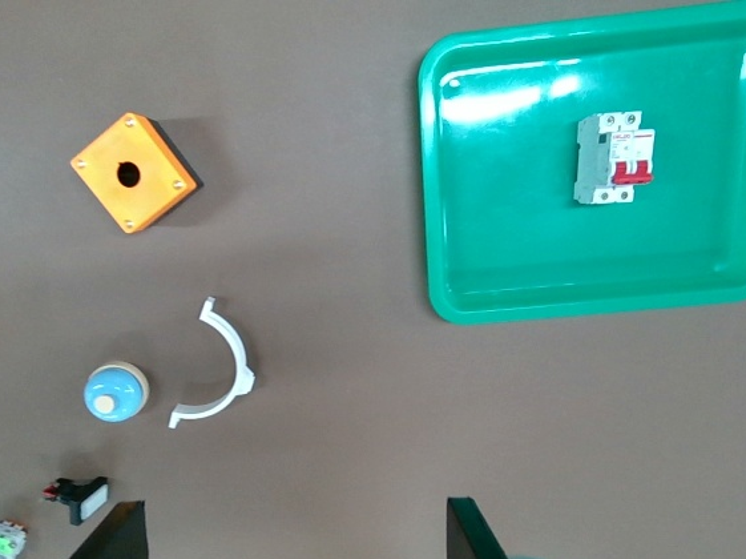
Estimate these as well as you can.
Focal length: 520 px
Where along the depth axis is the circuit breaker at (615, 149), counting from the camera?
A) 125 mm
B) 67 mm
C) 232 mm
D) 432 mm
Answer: D
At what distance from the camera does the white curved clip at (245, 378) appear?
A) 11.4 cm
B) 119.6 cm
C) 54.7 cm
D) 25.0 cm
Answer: C
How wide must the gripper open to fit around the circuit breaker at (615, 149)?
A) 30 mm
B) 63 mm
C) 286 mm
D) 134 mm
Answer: B
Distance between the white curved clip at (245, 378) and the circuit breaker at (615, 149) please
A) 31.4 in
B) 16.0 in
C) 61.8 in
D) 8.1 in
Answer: B
